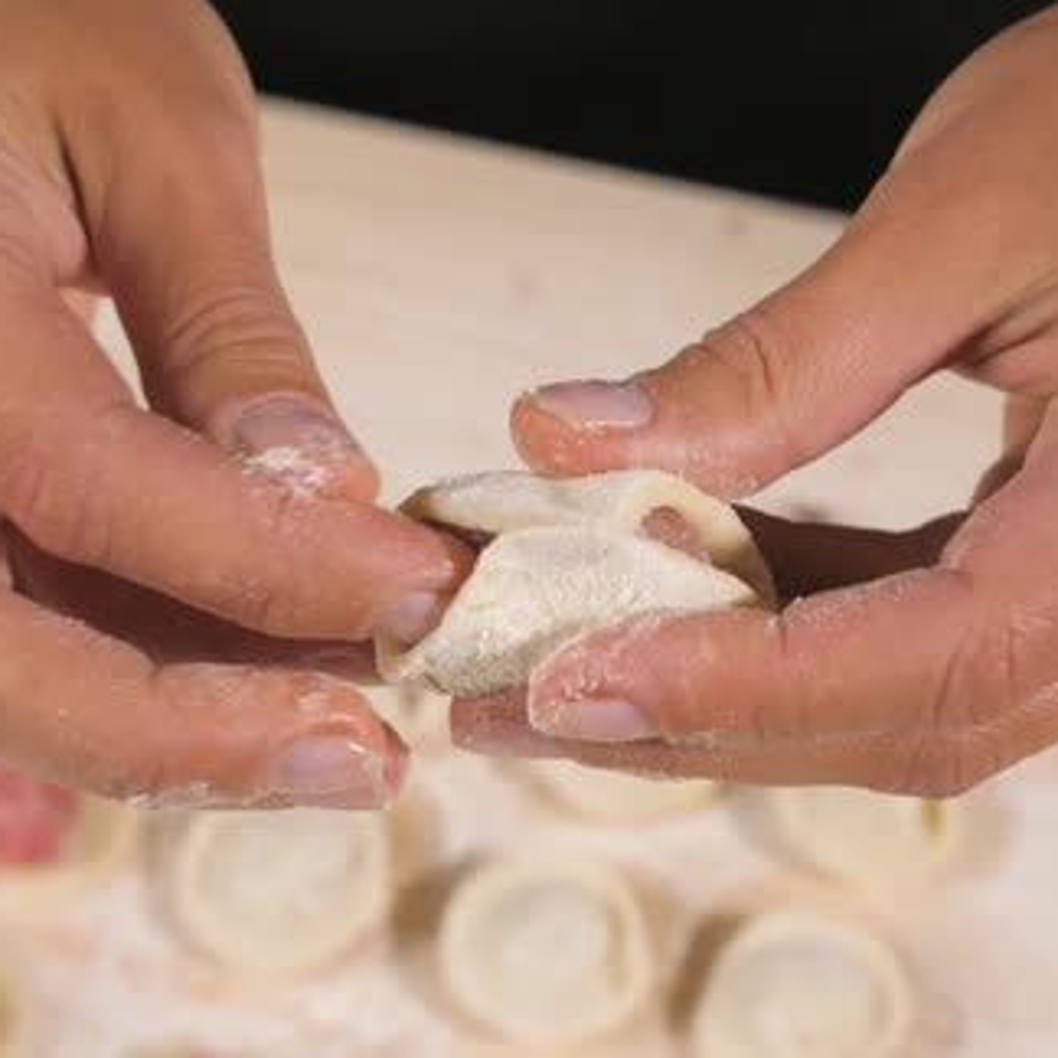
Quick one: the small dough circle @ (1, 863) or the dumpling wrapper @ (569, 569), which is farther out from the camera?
The small dough circle, I'd say.
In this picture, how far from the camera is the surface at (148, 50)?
Approximately 14.9 in.
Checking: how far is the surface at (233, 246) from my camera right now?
That's 14.3 in.
